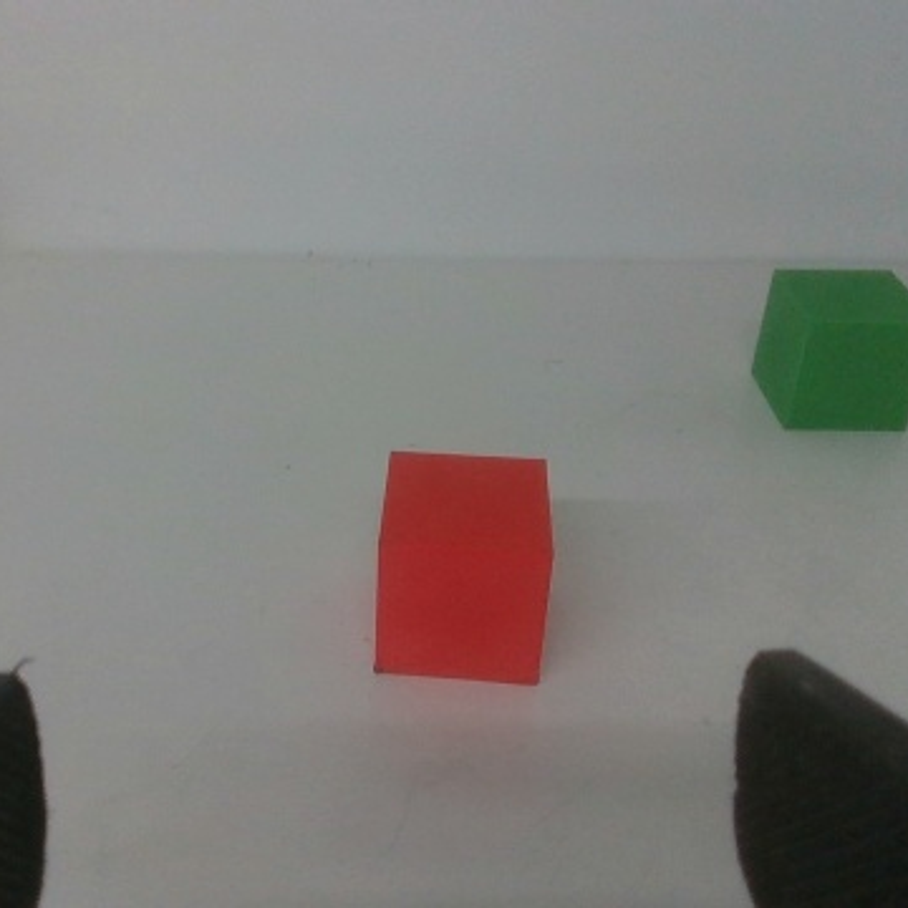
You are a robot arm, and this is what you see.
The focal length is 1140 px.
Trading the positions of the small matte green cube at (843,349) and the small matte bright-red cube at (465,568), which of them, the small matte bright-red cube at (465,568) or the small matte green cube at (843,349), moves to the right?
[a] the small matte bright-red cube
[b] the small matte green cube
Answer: a
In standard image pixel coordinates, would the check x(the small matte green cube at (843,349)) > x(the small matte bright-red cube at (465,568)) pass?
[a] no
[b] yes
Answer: b
